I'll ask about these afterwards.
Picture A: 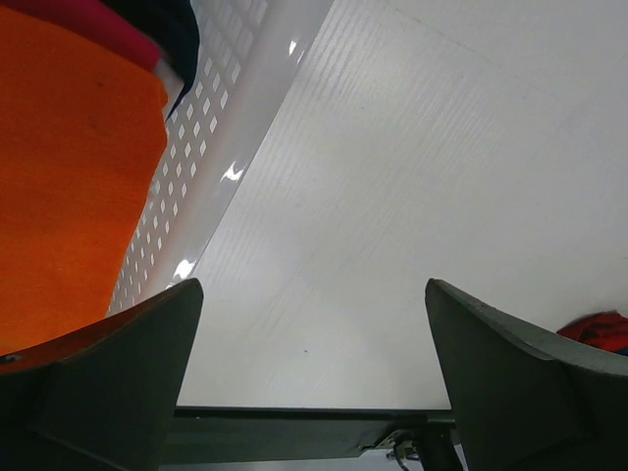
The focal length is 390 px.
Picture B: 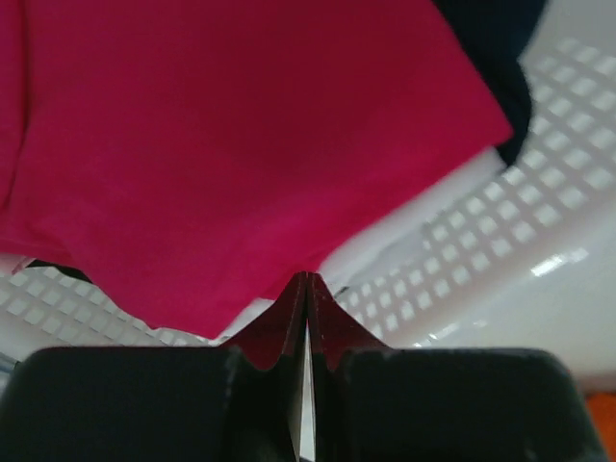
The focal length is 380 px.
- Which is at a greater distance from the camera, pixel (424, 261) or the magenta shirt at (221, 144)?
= pixel (424, 261)
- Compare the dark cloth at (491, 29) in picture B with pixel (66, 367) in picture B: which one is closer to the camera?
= pixel (66, 367) in picture B
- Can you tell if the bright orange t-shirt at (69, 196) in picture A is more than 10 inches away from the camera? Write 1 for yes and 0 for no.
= 0
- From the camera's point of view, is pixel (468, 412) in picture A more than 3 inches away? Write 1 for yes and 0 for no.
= 1
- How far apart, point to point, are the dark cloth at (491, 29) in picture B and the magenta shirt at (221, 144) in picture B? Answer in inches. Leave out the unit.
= 4.7
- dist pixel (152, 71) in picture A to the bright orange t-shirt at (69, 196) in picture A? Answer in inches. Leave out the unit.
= 2.3
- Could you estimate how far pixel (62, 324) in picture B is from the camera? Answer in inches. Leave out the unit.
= 9.0
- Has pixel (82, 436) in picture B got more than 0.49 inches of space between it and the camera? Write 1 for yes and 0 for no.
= 1
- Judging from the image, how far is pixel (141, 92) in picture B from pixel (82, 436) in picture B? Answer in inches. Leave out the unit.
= 5.7
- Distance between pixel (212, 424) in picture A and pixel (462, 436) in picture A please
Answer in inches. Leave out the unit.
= 17.3
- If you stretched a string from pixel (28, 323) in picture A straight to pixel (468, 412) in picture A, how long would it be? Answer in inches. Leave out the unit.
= 7.7
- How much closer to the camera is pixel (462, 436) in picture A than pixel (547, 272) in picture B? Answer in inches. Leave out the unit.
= 1.0
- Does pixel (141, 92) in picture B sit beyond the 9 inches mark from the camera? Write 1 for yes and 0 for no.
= 0
